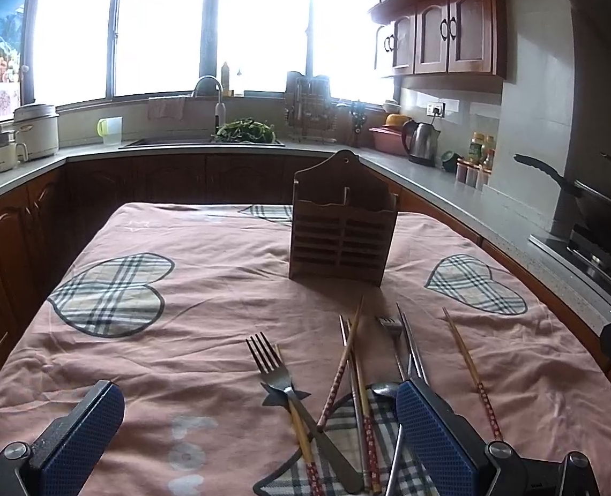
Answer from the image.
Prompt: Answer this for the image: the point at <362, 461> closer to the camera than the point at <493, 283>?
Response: yes

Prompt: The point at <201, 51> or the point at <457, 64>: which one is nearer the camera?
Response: the point at <457, 64>

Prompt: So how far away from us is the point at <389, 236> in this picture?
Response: roughly 18.2 in

